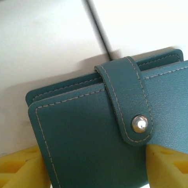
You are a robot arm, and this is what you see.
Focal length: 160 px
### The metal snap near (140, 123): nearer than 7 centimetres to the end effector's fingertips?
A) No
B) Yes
B) Yes

